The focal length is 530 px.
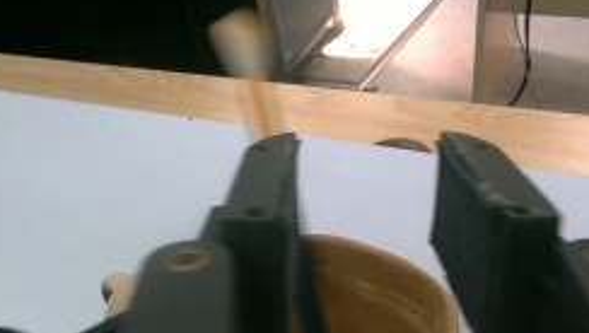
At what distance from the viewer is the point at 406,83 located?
1852 mm

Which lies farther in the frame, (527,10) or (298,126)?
(527,10)

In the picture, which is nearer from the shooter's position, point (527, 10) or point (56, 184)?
point (56, 184)

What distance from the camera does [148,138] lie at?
0.389 m

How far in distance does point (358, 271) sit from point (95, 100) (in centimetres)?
40.5

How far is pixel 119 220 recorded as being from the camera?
315mm

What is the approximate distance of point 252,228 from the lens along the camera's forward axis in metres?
0.079

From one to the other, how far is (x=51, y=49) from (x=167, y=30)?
0.334 metres

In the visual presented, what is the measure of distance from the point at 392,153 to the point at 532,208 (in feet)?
0.833

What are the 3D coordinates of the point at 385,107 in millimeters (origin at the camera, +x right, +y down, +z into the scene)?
(72, -46, 414)

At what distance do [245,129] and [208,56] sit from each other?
1.220 m

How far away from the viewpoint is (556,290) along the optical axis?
0.073m

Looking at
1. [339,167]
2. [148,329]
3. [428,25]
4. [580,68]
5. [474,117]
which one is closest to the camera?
[148,329]

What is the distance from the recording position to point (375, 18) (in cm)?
240.0

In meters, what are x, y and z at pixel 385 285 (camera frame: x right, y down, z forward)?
(0.027, 0.036, 0.154)

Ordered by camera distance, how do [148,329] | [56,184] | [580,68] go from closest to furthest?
[148,329]
[56,184]
[580,68]

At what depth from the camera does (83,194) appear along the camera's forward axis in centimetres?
34.4

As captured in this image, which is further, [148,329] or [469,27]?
[469,27]

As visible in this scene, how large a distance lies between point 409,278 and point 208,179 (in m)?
0.209

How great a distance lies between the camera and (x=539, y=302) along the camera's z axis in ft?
0.253

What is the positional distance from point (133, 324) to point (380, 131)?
337mm

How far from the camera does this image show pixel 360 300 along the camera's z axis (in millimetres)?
162

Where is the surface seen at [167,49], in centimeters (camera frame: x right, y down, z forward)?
(-36.8, -34.2, 159.9)
